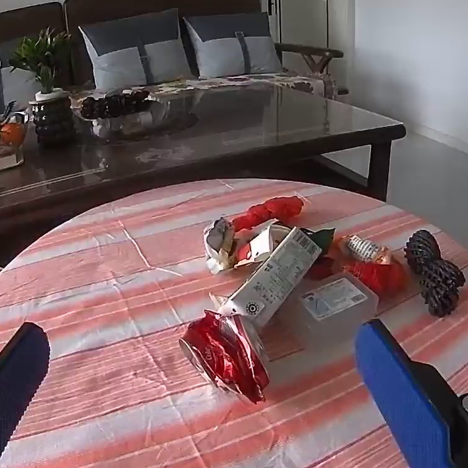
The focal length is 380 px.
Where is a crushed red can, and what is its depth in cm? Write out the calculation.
Location: (225, 350)
Edge pixels: (209, 379), (256, 332)
Apparent size = sqrt((256 - 209)^2 + (379 - 332)^2) = 66 px
Real size ≈ 5.2 cm
Distance = focal length * real size / apparent size = 380 * 5.2 / 66 = 29.9 cm
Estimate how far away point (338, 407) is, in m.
0.28
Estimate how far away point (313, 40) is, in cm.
310.7
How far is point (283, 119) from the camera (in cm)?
96.7
